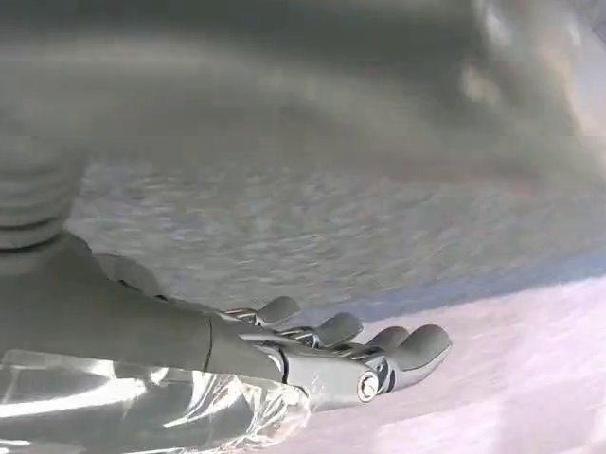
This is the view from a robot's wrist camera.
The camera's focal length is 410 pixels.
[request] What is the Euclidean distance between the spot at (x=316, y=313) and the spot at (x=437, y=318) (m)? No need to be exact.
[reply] about 0.37 m
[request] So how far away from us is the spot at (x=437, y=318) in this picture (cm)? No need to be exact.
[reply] about 115 cm
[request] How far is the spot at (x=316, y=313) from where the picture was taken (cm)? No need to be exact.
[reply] about 104 cm
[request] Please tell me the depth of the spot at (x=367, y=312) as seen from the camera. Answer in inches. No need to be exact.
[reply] about 42 in
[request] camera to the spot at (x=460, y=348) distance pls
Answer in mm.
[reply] about 1241 mm
